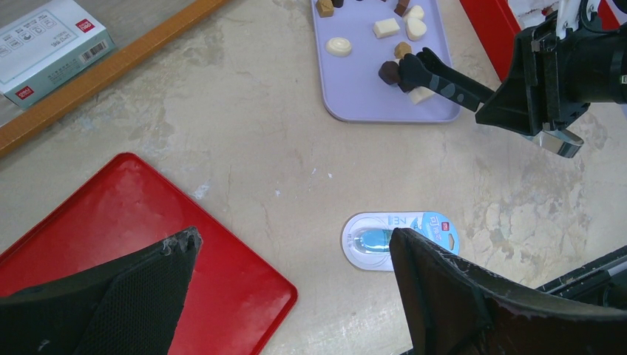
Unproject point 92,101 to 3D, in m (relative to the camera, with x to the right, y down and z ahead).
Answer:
(-0.251, -0.088, 0.349)

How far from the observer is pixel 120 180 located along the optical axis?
1.101 feet

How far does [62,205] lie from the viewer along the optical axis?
1.022 feet

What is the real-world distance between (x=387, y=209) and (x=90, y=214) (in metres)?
0.336

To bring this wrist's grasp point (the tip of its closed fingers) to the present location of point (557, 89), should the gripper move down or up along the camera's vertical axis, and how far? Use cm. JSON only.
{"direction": "up", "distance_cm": 10.6}

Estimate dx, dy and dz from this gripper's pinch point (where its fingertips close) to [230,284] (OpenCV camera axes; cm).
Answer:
(-8.7, 8.7, 19.3)

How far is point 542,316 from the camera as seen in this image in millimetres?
59

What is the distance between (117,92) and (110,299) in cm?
35.2

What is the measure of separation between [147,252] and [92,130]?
31.1 cm

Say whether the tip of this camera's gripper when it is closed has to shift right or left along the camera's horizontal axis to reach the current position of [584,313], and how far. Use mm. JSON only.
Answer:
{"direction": "right", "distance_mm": 52}

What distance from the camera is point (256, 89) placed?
407mm

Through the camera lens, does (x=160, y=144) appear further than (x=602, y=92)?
Yes

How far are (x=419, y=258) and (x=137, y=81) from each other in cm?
37.9

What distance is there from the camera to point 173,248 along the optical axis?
4.70 inches

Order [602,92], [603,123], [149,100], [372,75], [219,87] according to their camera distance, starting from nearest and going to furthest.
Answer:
[602,92]
[149,100]
[219,87]
[372,75]
[603,123]

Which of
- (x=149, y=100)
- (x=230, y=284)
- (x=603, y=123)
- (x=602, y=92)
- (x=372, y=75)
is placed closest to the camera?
(x=602, y=92)

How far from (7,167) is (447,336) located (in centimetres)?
41.4

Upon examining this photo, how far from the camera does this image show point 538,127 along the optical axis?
0.314 meters

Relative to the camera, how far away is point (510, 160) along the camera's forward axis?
0.497m

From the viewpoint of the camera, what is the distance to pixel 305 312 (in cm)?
35.7

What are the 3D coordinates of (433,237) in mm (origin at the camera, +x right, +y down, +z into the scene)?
(154, 76, 422)

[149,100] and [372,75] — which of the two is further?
[372,75]

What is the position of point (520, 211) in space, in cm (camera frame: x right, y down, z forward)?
(30.6, 4.6, 47.7)

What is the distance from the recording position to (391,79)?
1.474 ft

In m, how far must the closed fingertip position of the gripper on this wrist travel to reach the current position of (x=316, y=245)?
0.237

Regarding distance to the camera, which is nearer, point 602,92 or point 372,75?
point 602,92

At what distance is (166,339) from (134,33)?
1.280 feet
